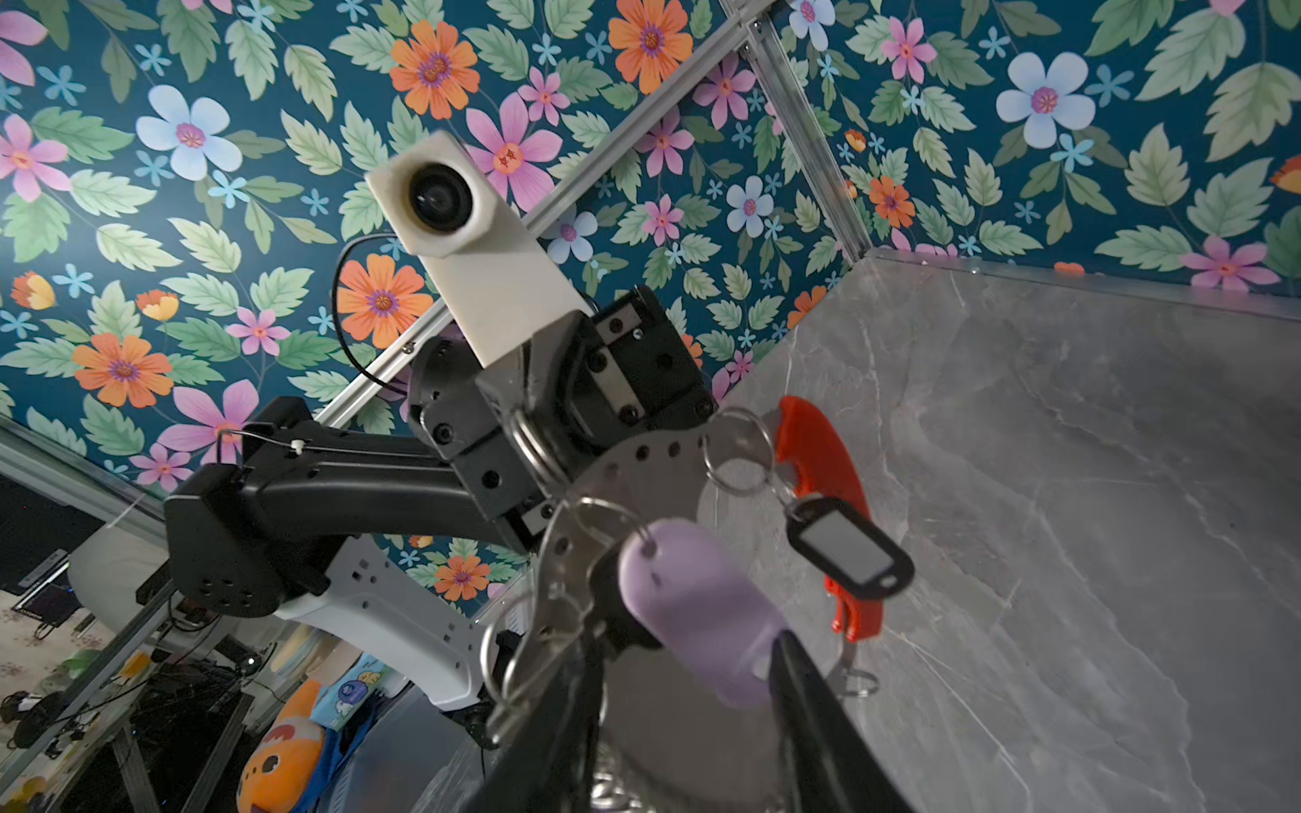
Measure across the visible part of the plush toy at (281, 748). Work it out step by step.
Actual span ~ 10.0 cm
Edges: (263, 738), (316, 768)
Span in the image = sqrt((316 - 263)**2 + (768 - 738)**2) = 61 px
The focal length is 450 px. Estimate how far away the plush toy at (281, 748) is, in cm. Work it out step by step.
Depth = focal length * actual span / span in the image = 450 * 10.0 / 61 = 73.8 cm
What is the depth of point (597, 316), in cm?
20.0
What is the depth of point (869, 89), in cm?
58.8
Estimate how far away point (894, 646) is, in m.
0.385
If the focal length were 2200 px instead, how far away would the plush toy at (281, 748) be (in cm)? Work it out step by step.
Depth = focal length * actual span / span in the image = 2200 * 10.0 / 61 = 360.7 cm
